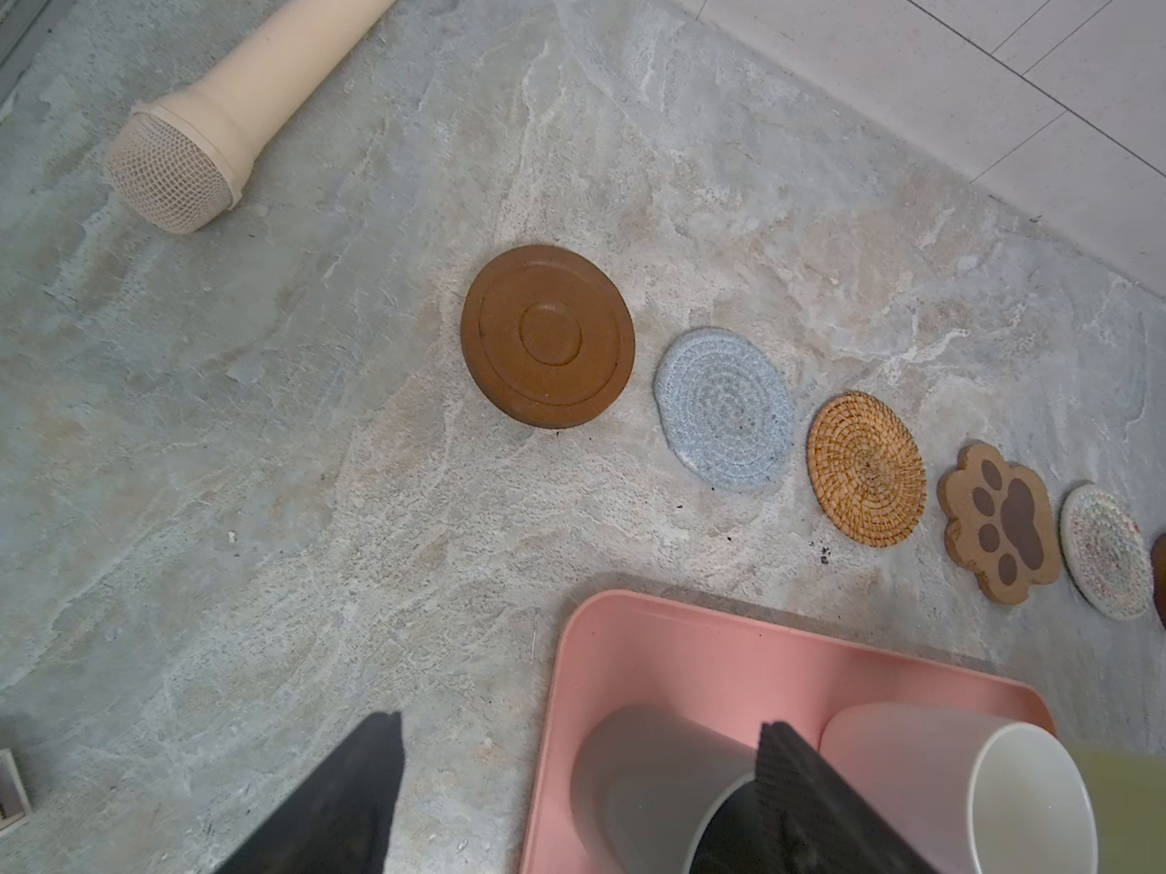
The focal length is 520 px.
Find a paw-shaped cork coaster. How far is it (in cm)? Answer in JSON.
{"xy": [993, 496], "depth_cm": 40.7}
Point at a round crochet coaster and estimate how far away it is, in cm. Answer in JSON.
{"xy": [716, 387], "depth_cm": 34.8}
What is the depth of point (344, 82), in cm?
31.7
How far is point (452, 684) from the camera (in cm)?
26.0
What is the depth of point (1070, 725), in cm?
38.6
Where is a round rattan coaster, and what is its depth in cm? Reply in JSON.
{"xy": [865, 461], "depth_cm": 37.6}
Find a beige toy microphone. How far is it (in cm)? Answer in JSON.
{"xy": [192, 139], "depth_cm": 23.7}
